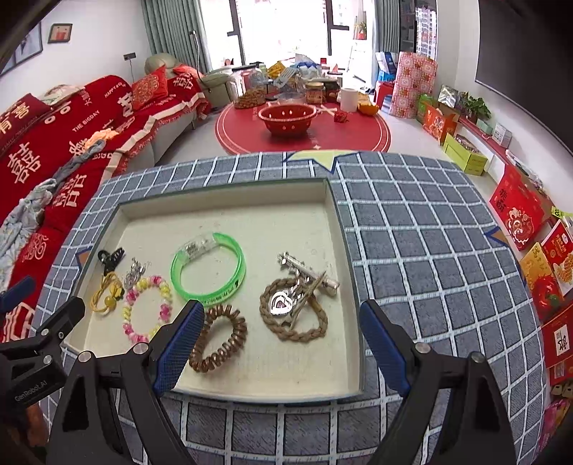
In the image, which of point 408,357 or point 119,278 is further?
point 119,278

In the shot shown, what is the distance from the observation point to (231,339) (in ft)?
0.505

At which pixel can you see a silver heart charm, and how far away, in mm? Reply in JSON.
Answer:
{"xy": [281, 303], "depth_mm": 179}

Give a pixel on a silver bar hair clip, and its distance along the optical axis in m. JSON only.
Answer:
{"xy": [308, 272], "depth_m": 0.192}

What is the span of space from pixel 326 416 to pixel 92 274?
290 millimetres

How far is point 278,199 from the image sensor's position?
0.250 m

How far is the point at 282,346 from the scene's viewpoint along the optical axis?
160 mm

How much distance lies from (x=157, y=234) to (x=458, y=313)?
0.349 metres

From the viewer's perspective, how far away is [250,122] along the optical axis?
0.737 meters

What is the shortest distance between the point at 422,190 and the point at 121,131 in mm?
1590

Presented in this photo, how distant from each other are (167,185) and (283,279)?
26.6cm

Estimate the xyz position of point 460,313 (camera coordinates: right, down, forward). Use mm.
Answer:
(175, 67, 154)

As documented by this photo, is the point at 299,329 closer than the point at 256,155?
Yes

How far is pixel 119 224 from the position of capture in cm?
25.3

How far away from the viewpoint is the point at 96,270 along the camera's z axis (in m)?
0.204

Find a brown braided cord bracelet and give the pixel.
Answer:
(294, 315)

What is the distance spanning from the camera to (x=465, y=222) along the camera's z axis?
22.0 centimetres

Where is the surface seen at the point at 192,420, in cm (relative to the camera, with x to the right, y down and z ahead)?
(-7.1, 14.1, 12.4)

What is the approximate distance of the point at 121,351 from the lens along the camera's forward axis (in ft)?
0.516

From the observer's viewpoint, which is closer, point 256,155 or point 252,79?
point 256,155
